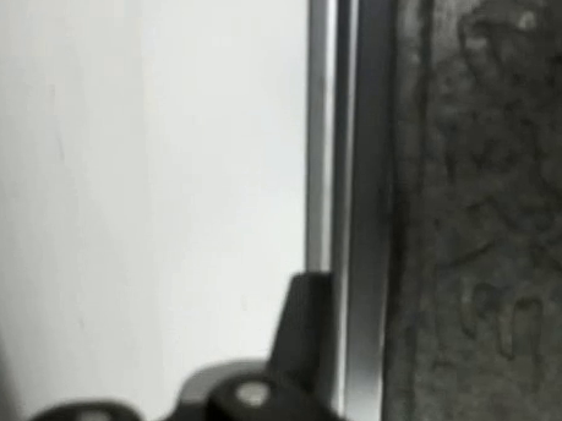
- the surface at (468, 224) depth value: 15 cm
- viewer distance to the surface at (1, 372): 93 cm
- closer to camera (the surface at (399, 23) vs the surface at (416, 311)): the surface at (399, 23)
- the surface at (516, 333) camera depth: 16 cm
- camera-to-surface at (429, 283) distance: 16 cm
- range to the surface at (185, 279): 43 cm
